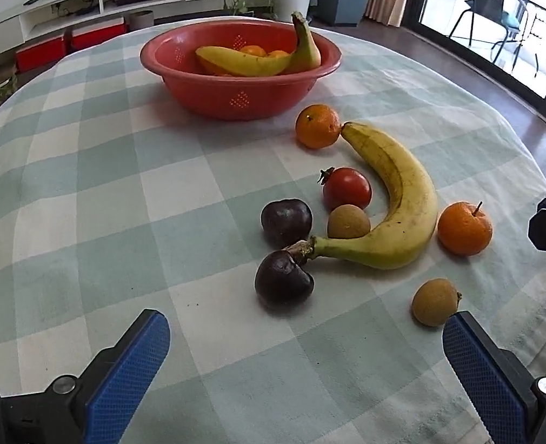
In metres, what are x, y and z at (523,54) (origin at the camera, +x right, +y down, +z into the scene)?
(2.008, -1.382, 1.895)

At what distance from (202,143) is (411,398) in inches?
9.40

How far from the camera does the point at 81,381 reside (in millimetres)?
69

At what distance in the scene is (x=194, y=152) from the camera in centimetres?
26.2

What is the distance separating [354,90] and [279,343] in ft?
0.993

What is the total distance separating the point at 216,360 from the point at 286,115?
0.230 meters

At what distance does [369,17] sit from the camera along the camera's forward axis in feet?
7.554

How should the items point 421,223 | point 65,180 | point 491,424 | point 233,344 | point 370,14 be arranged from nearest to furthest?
point 491,424 → point 233,344 → point 421,223 → point 65,180 → point 370,14

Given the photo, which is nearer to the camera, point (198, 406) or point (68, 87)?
point (198, 406)

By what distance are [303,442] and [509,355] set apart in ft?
0.322

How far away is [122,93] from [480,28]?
2838 mm

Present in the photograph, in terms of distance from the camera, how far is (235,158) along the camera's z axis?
25.9 cm

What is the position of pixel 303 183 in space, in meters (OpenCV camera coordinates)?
(0.022, -0.028, 0.244)

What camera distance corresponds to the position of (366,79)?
1.248 ft

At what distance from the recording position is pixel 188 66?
0.340m

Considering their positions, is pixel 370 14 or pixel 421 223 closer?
pixel 421 223

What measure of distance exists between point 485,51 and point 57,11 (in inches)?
122.86

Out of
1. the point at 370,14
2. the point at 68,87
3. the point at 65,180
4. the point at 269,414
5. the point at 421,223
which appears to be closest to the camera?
the point at 269,414

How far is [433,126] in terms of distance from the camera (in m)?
0.314

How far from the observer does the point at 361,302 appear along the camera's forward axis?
0.594ft

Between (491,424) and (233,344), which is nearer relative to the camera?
(491,424)

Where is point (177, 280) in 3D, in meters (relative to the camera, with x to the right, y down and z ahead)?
(-0.055, 0.033, 0.184)

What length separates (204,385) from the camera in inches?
5.72
